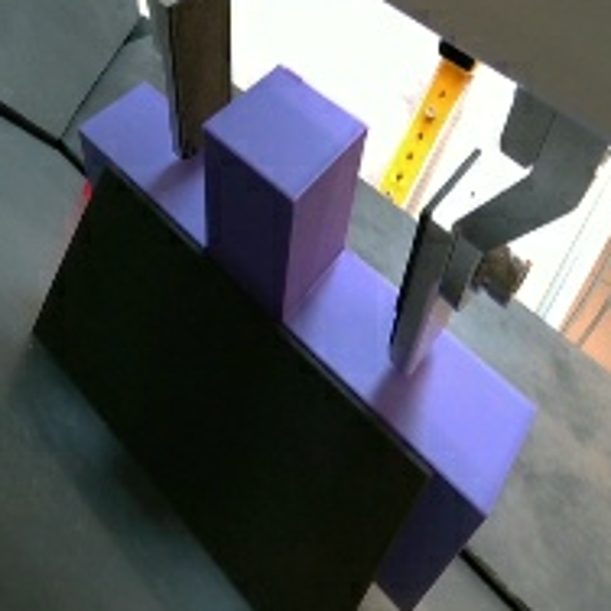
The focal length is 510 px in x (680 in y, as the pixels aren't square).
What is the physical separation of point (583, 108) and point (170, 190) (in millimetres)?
122

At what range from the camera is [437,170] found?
2.003 feet

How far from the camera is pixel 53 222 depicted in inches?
10.85

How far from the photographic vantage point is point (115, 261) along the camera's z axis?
154mm

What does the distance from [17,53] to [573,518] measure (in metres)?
0.51

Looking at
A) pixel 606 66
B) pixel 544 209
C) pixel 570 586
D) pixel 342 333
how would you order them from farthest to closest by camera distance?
pixel 570 586, pixel 342 333, pixel 544 209, pixel 606 66

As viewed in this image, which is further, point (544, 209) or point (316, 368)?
point (316, 368)

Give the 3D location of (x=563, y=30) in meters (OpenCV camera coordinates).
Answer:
(0.030, -0.024, 0.062)

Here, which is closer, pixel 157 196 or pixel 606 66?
pixel 606 66

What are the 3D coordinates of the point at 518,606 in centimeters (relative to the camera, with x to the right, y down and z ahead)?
(13.1, 13.9, 31.9)

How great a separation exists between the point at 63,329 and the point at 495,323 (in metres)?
0.37

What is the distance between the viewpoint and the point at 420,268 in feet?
0.36

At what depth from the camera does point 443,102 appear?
0.55 meters

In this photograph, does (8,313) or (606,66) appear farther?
(8,313)

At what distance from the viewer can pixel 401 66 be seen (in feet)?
1.95

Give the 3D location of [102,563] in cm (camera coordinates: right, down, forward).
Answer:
(-4.3, 4.1, 10.3)

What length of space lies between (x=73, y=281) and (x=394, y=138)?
492 mm

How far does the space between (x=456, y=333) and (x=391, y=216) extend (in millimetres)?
111

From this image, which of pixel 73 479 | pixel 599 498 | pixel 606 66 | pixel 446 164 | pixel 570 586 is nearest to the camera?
pixel 606 66

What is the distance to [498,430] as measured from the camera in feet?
0.44

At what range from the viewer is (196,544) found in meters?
0.13

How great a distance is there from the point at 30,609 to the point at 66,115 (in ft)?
1.54

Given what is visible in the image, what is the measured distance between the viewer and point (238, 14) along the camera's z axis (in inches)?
25.33
